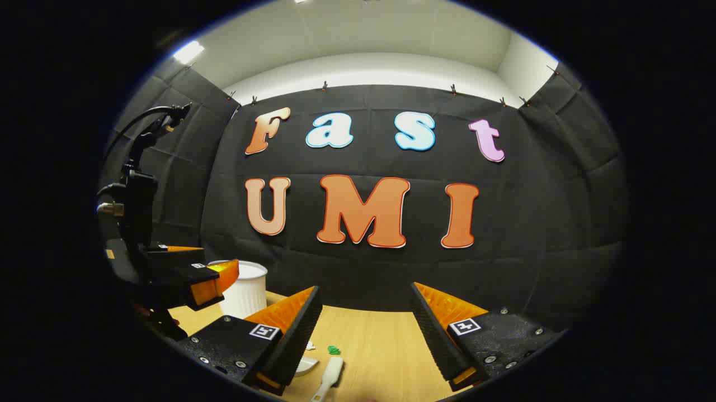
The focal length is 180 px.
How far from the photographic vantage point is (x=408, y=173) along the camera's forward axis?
0.673m

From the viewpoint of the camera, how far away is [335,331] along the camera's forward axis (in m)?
0.477

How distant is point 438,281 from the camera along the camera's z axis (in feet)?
2.005

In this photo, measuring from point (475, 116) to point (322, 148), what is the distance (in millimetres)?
788

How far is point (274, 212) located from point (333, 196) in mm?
282

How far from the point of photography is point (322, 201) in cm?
71.0

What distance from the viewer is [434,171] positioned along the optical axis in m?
0.660

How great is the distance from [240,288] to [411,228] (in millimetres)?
617

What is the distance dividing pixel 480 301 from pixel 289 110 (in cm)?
144.8

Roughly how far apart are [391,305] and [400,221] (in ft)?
1.334

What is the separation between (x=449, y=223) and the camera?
63.0 cm

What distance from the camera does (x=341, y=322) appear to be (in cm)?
54.4

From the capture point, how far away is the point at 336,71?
0.832 meters

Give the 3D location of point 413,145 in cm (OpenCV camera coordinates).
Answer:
(22.5, -28.4, 68.4)

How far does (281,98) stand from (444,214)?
1.124m

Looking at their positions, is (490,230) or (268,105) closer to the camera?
(490,230)

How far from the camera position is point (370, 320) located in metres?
0.580

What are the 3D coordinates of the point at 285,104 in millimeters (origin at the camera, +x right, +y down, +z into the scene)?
(-421, -655, 810)

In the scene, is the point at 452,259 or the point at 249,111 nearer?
the point at 452,259

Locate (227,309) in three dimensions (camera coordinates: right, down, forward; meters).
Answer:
(-0.378, 0.338, 0.321)
